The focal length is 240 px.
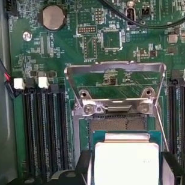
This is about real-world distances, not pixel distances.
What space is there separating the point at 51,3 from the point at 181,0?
0.110 metres

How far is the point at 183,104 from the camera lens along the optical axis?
19.4 centimetres

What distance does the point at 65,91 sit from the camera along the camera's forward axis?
8.22 inches

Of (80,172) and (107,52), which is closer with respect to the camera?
(80,172)

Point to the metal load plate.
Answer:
(134, 68)

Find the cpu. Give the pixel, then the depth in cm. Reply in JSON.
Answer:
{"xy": [127, 172], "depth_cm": 13.8}

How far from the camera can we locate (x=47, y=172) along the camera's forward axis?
21.4 centimetres

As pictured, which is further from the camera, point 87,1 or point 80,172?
point 87,1

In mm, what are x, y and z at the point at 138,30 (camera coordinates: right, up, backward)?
(39, 53, -198)

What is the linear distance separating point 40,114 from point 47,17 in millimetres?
83

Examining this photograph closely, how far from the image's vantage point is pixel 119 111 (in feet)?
0.653

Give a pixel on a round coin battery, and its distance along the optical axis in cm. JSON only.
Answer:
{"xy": [52, 18], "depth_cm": 20.1}

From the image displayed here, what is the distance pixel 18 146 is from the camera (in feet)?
0.710

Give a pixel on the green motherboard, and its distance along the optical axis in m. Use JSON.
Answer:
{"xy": [108, 37], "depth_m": 0.202}

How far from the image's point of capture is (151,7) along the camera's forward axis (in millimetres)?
195

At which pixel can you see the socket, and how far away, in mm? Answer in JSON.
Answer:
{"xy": [117, 122], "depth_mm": 200}

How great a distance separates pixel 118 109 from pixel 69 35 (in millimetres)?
76

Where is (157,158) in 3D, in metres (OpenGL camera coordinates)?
(0.038, -0.039, -0.138)

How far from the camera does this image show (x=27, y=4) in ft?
0.684

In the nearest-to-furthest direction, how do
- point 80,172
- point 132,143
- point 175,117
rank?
point 80,172 → point 132,143 → point 175,117

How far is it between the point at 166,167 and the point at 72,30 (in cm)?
13.5

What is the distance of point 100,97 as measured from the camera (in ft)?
0.675
